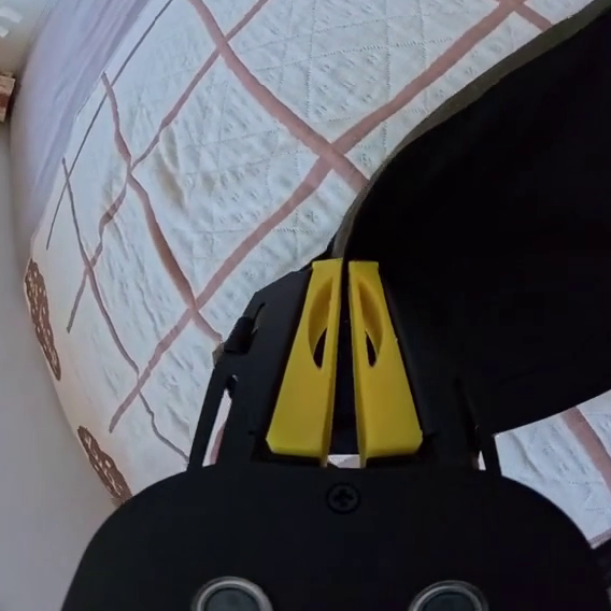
<question>How much more remote from the camera is the point at (159, 396) than the point at (212, 205)? (in m)</question>
<answer>0.105</answer>
<question>What's the range from the camera to the point at (546, 455)? (in m)</question>
<answer>0.187</answer>
<question>How far into the scene is the point at (474, 56), counting from the camera? (in m)</question>
<answer>0.163</answer>
<question>Estimate depth: the point at (560, 278). (in m)</question>
<answer>0.167</answer>
<question>How far is the point at (594, 364) from me, looking through this camera? (in m)</question>
<answer>0.163</answer>
<question>Could you estimate how far the point at (373, 81) is from the camera? (in m)</question>
<answer>0.206</answer>
